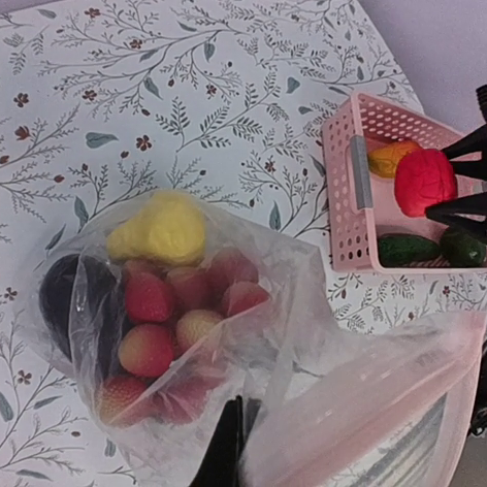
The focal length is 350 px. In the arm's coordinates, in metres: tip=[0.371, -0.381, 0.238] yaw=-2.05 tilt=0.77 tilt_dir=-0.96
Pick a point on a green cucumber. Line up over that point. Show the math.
Green cucumber: at (398, 249)
Going straight down, the gripper lands at: (160, 358)
Gap right in the image ≈ 0.285 m
Gap up in the image ≈ 0.098 m
Image right, in the arm's axes = (cos(yaw), sin(yaw)) = (cos(-2.05), sin(-2.05)) = (-0.461, -0.887)
Image up, in the arm's axes = (-sin(yaw), cos(yaw)) = (0.887, -0.461)
Move = gap right × image right + gap up × image up = 0.285 × (-0.461, -0.887) + 0.098 × (0.887, -0.461) = (-0.044, -0.298) m
Target = tip + move = (0.371, -0.381) + (-0.044, -0.298) = (0.327, -0.679) m
Distance to move = √((-0.044)² + (-0.298)²) = 0.301 m
Lined up before the move (within 0.02 m)? 0.301 ≥ 0.02, so no
